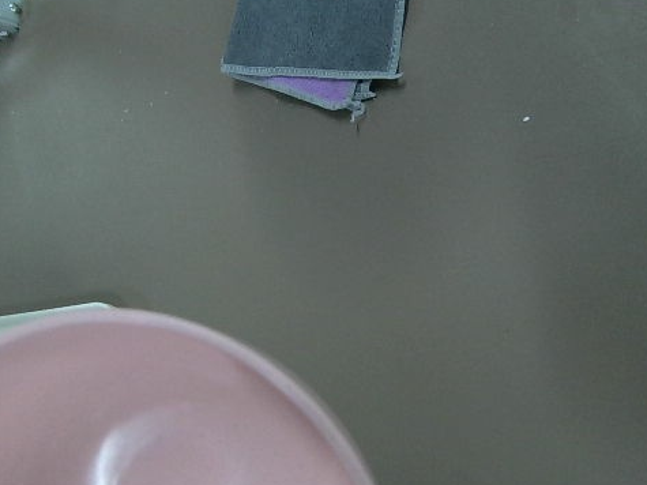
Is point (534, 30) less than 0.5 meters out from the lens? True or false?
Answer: True
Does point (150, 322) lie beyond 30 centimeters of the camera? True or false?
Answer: False
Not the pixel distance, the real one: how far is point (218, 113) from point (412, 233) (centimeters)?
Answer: Approximately 17.8 centimeters
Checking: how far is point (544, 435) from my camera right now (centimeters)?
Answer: Approximately 34.7 centimeters
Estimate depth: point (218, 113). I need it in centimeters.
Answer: Approximately 46.6 centimeters
